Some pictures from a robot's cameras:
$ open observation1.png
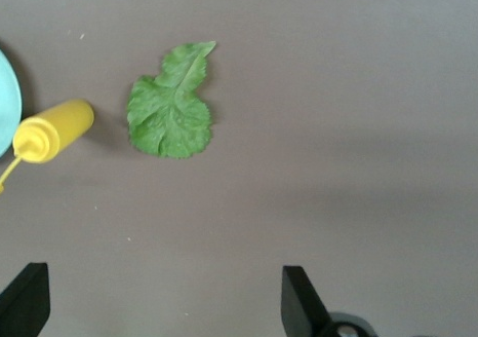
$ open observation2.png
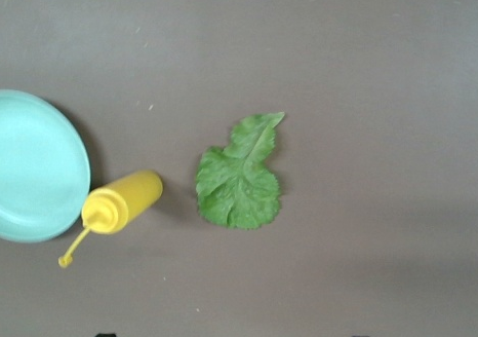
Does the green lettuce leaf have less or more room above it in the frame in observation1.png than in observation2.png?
less
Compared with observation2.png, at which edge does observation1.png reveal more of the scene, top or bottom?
bottom
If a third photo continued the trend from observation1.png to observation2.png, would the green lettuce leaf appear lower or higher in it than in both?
lower
